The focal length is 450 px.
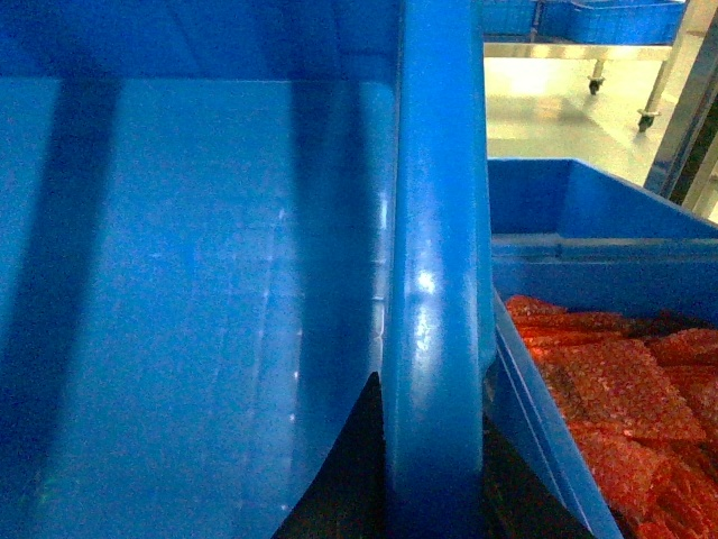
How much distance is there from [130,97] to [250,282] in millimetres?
150

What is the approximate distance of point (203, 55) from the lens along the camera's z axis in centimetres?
26.6

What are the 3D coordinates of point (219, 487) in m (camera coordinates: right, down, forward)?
(-0.070, 0.099, 0.210)

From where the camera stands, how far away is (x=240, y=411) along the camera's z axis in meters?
0.22

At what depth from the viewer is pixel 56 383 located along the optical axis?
0.23 m

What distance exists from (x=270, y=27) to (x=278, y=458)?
227mm

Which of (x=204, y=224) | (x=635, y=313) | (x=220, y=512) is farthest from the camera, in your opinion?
(x=635, y=313)

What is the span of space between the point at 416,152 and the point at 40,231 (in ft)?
0.87

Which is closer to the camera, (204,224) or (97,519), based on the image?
(97,519)

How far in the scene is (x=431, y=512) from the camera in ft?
0.23

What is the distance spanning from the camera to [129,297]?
247 mm

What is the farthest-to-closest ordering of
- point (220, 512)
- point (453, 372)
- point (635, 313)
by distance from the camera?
point (635, 313), point (220, 512), point (453, 372)

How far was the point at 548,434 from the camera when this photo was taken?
0.30m

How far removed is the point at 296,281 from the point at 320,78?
129 millimetres

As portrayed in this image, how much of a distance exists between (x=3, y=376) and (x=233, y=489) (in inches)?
5.28

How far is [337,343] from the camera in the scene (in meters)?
0.23

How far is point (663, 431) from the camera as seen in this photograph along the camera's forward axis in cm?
39.2

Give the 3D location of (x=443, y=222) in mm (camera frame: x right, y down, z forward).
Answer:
(14, -11, 85)

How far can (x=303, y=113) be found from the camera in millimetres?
270

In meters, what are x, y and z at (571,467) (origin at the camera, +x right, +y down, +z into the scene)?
(0.125, 0.116, 0.274)

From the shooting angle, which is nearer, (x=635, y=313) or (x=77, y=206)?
(x=77, y=206)

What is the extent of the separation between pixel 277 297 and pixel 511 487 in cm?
19.1

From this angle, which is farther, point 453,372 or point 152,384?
point 152,384
